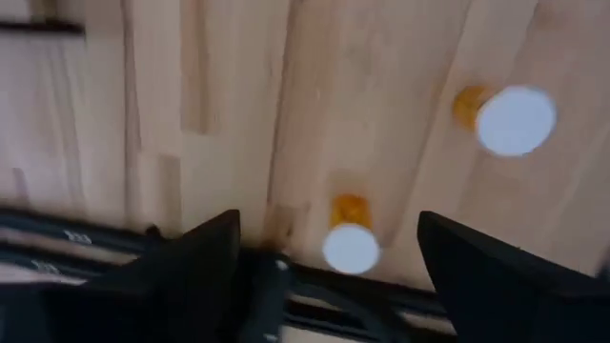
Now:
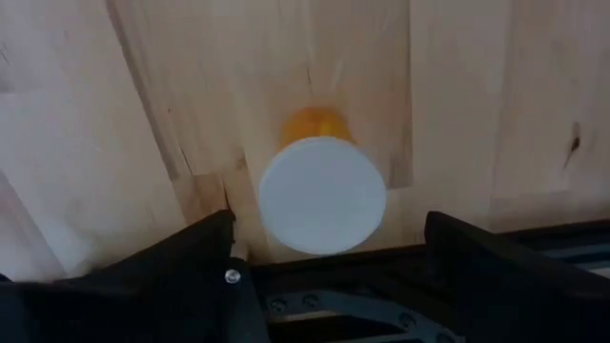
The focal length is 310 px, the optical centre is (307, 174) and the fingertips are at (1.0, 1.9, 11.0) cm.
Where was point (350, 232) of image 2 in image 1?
[359, 267]
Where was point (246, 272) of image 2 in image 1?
[288, 265]
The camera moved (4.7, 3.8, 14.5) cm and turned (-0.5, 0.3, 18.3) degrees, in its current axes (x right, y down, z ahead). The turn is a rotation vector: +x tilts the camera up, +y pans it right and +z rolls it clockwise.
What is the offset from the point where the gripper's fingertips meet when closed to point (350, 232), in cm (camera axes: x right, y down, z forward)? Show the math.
Same point in image 1: (359, 267)
Lens distortion: small, but the point shifts too little to triangulate reliably
Depth by eye ≈ 12.3 cm
Right of the camera = (x - centre x) · depth / focal length = (350 - 307) · 12.3 / 310 = 1.7 cm
Down from the camera = (y - centre y) · depth / focal length = (232 - 174) · 12.3 / 310 = 2.3 cm
From the fingertips = (right, down, depth) - fingertips = (1.7, 2.3, 12.3) - (1.0, 1.9, 11.0) = (0.7, 0.4, 1.3) cm
If I closed now, would that point be between the fingertips? maybe
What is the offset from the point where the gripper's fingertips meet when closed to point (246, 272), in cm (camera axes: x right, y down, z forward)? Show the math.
Same point in image 1: (288, 265)
Lens distortion: small
Corrected for the turn = (288, 265) rotated by (0.5, -0.3, -18.3) degrees = (315, 264)
Shift in x = 315 - 246 = 69 px
Pixels from centre = 315 - 307 = 8 px
Depth = (focal length · move right - pixels from centre · move ahead) / shift = (310 · 4.7 - 8 · 14.5) / 69 = (1457 - 116) / 69 = 1341 / 69 = 19.4 cm
Right of the camera = (x - centre x) · depth / focal length = (246 - 307) · 19.4 / 310 = -3.8 cm
Down from the camera = (y - centre y) · depth / focal length = (272 - 174) · 19.4 / 310 = 6.1 cm
From the fingertips = (right, down, depth) - fingertips = (-3.8, 6.1, 19.4) - (1.0, 1.9, 11.0) = (-4.8, 4.2, 8.4) cm
If I closed now, would that point be between the fingertips? no
